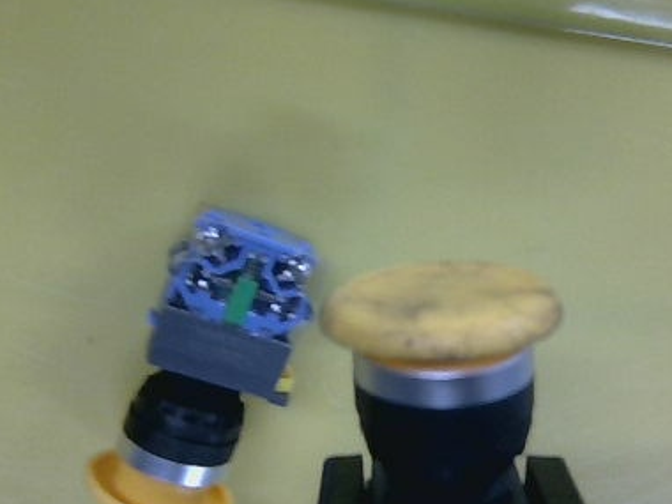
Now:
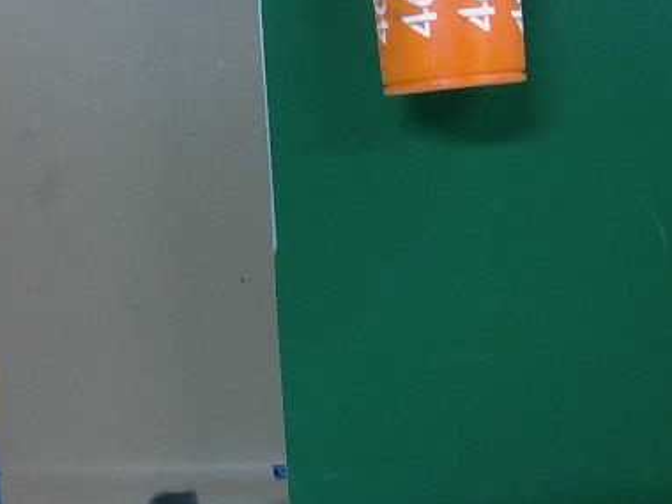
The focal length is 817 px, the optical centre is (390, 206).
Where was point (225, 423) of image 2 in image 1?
out of view
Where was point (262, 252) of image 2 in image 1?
out of view
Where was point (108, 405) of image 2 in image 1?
out of view
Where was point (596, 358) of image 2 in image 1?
out of view
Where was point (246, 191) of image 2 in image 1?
out of view
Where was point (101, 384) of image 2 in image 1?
out of view
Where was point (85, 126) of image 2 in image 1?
out of view
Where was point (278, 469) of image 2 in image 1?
out of view
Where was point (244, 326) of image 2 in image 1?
out of view
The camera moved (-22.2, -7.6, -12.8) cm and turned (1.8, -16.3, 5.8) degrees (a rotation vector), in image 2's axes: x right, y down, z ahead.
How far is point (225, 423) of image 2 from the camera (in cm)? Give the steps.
Match in image 1: out of view, so can't triangulate
Depth by eye ≈ 37.8 cm
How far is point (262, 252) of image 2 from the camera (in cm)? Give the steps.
Match in image 1: out of view, so can't triangulate
Depth by eye ≈ 36.5 cm
